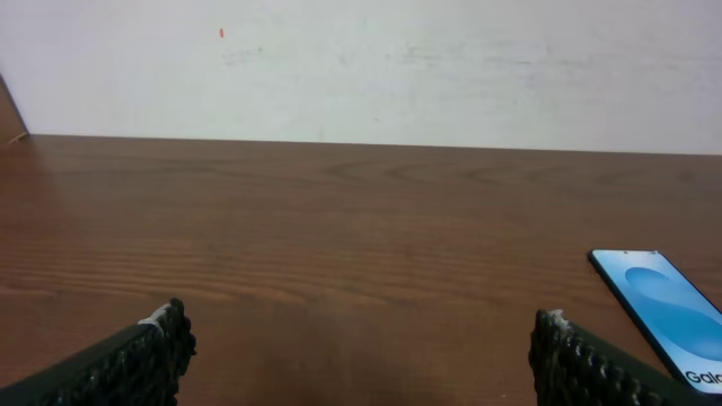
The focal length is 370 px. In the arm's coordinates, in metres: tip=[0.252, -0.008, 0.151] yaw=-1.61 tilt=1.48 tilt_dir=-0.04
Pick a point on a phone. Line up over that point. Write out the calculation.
Phone: at (675, 316)
Going straight down, the gripper lands: below the image
Gap right in the image ≈ 0.267 m
Gap up in the image ≈ 0.150 m
Image right, in the arm's axes = (cos(yaw), sin(yaw)) = (cos(-1.61), sin(-1.61)) = (-0.039, -0.999)
Image up, in the arm's axes = (-sin(yaw), cos(yaw)) = (0.999, -0.039)
Move = gap right * image right + gap up * image up = 0.267 * (-0.039, -0.999) + 0.150 * (0.999, -0.039) = (0.139, -0.273) m
Target = tip + move = (0.252, -0.008) + (0.139, -0.273) = (0.391, -0.281) m
Distance to move = sqrt(0.139^2 + (-0.273)^2) = 0.306 m
Lined up before the move (within 0.02 m)? 0.306 >= 0.02, so no
